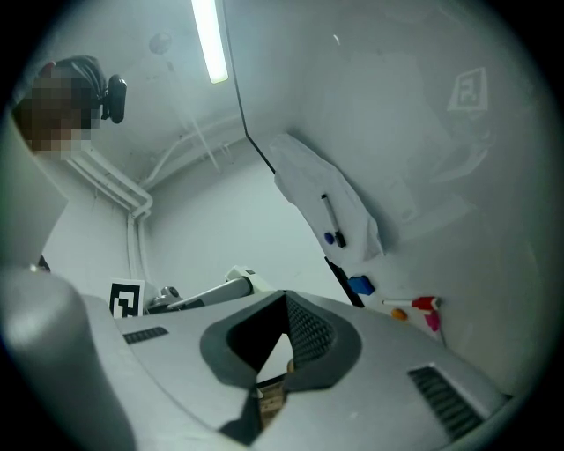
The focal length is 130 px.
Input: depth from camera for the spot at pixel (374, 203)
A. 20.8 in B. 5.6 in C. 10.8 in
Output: B
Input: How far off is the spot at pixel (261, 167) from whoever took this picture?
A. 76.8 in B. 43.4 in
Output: A
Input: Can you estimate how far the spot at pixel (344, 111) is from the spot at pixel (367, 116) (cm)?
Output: 3.0 cm.
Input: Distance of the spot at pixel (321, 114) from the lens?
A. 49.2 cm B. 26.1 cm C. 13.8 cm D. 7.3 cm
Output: C
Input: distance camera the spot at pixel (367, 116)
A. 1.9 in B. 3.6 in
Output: B
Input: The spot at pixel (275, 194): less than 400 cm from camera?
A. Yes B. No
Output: A
